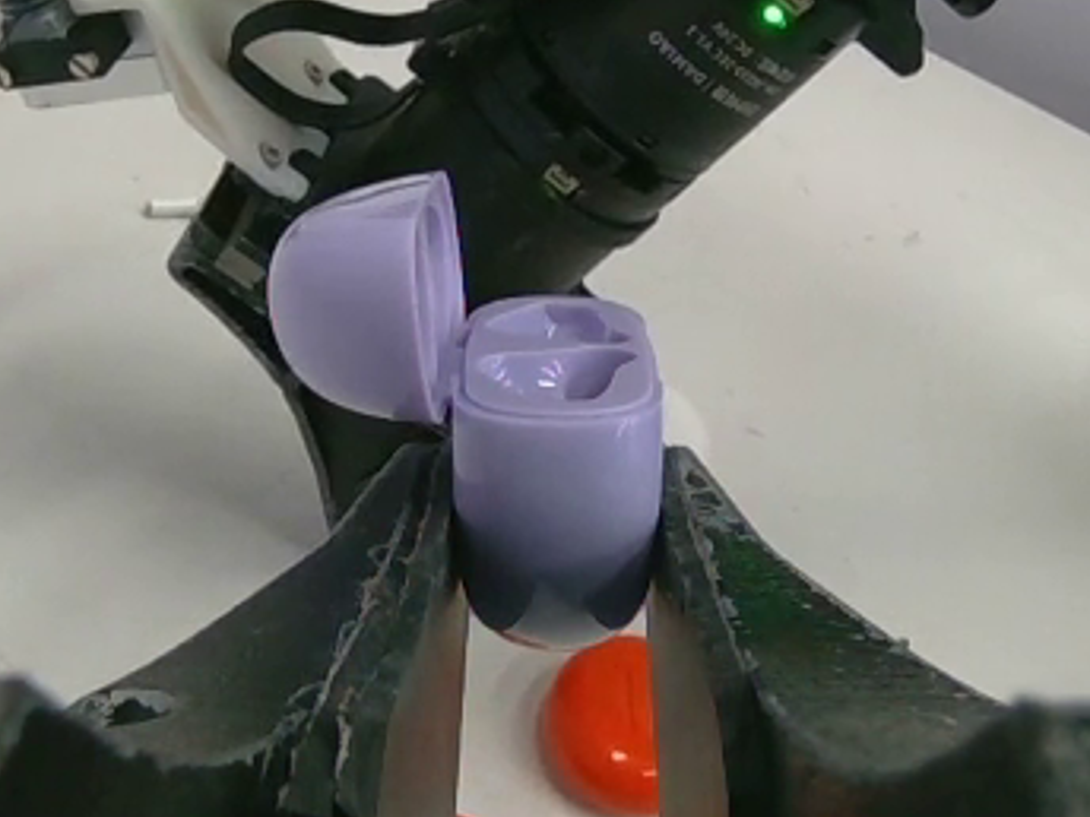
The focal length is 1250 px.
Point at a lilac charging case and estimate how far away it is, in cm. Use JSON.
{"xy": [546, 384], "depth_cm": 11.9}
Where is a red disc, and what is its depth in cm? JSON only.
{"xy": [597, 710], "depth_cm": 31.8}
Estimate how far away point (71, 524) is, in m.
0.338
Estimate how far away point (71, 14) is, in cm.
24.8
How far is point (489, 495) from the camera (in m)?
0.114
